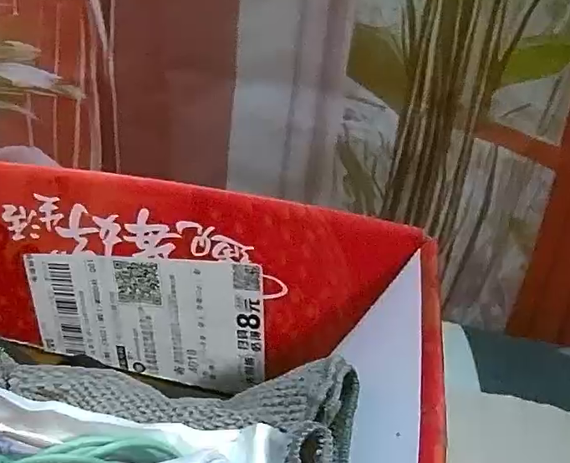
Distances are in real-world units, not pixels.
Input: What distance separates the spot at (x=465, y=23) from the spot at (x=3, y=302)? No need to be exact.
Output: 399 millimeters.
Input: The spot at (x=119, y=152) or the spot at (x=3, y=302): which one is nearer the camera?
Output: The spot at (x=3, y=302).
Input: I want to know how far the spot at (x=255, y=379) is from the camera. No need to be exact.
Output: 323 millimeters.
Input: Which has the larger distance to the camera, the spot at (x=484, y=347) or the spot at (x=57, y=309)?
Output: The spot at (x=484, y=347).
